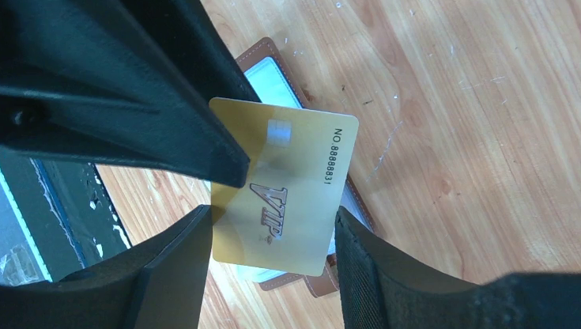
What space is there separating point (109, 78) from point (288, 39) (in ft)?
0.520

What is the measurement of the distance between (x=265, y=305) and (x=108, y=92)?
0.716 ft

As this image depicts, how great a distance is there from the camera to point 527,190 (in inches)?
7.73

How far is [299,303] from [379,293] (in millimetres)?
200

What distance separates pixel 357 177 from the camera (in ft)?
0.750

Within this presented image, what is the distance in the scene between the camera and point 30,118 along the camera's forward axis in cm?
10.9

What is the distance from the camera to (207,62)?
0.118m

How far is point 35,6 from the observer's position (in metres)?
0.082

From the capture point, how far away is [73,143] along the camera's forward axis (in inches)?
4.37

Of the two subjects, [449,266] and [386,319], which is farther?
[449,266]

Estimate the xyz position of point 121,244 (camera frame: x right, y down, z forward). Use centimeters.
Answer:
(-15.7, 7.5, 31.1)

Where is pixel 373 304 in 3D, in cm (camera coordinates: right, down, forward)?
(1.9, 3.2, 7.8)

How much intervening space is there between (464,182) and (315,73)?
0.380ft

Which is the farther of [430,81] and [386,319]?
[430,81]

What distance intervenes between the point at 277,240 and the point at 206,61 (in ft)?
0.266

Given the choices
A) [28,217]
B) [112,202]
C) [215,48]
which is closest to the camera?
[215,48]

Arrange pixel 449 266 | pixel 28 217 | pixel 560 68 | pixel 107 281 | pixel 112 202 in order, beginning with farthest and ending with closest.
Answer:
pixel 28 217, pixel 112 202, pixel 449 266, pixel 560 68, pixel 107 281

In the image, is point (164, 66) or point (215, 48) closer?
point (164, 66)

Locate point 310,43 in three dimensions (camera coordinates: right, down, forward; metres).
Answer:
(0.013, -0.081, 0.227)

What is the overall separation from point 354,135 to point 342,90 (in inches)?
4.32

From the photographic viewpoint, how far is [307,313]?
0.255 meters

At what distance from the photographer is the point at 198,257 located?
4.61 inches

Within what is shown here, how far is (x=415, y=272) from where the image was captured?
0.077 meters
